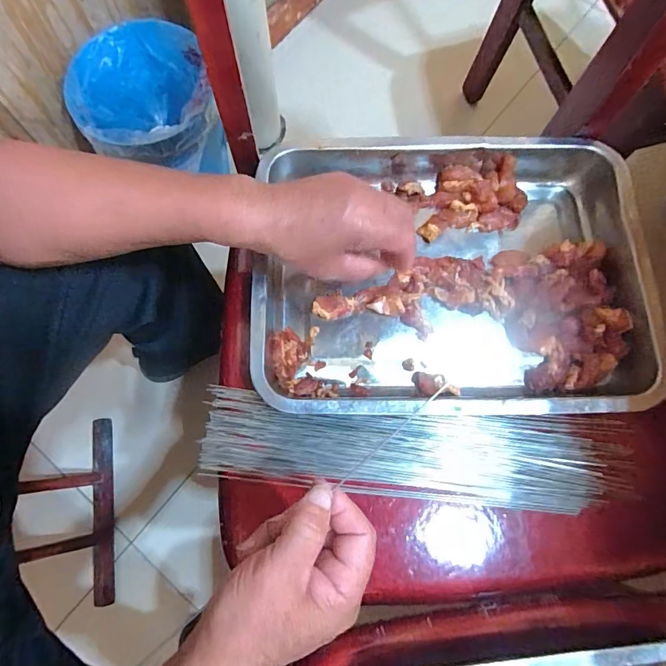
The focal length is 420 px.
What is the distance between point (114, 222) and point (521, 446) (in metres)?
0.377

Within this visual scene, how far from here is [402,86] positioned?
3.560 ft

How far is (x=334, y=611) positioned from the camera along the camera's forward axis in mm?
224

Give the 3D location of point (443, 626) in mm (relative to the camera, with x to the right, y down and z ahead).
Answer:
(88, 238, 340)

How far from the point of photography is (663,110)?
631 mm

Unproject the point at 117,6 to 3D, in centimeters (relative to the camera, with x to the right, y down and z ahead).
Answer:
(-34.0, -51.3, 64.9)

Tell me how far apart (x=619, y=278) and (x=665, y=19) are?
0.202 metres

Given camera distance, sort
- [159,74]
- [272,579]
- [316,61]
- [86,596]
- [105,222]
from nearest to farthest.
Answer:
[272,579], [105,222], [86,596], [159,74], [316,61]

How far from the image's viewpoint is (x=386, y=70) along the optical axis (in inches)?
42.54

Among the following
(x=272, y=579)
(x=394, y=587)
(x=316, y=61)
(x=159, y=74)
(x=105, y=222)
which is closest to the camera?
(x=272, y=579)

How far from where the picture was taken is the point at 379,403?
13.70 inches

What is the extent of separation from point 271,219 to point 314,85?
972 millimetres

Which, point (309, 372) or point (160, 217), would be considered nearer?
point (160, 217)

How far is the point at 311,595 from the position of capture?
223 mm

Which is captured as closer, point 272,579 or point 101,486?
point 272,579

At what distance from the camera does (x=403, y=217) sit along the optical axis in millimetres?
321

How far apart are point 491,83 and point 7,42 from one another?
99.2 cm

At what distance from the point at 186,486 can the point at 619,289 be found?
27.81 inches

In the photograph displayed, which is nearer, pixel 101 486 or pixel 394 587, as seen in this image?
pixel 394 587

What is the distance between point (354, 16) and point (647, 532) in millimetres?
1236

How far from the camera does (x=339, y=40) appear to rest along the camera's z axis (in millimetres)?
1078

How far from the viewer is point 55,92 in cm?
66.9

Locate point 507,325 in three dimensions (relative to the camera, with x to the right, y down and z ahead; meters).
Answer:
(0.160, -0.006, 0.401)
